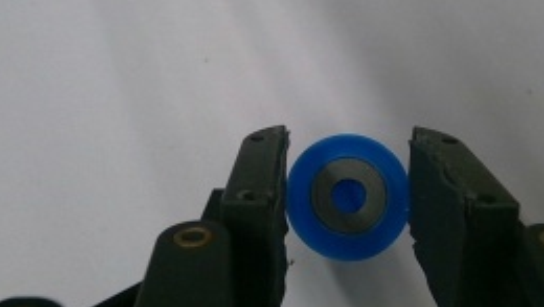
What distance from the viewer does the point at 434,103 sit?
0.138 m

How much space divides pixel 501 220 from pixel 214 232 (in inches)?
1.69

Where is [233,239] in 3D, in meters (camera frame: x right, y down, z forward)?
(-0.006, 0.013, 0.072)

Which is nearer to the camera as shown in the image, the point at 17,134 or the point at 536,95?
the point at 536,95

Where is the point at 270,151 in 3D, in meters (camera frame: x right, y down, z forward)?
(0.000, 0.000, 0.089)

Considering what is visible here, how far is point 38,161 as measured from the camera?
0.152 meters

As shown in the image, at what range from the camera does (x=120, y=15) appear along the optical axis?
166 millimetres

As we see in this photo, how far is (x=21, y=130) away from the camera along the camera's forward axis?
0.514ft

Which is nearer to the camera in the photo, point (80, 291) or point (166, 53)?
point (80, 291)

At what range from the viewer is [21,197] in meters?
0.149

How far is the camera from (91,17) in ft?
0.550

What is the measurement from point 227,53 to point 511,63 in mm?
93

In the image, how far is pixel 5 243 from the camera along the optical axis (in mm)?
145

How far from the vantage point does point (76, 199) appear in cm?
14.6

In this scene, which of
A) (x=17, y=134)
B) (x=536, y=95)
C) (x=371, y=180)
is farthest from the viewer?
(x=17, y=134)

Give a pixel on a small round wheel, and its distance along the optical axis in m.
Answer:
(346,211), 0.089 m

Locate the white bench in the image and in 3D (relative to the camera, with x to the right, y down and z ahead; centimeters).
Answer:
(68, 36), at (-7.3, -4.2, 16.6)

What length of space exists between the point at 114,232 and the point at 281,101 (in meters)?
0.065
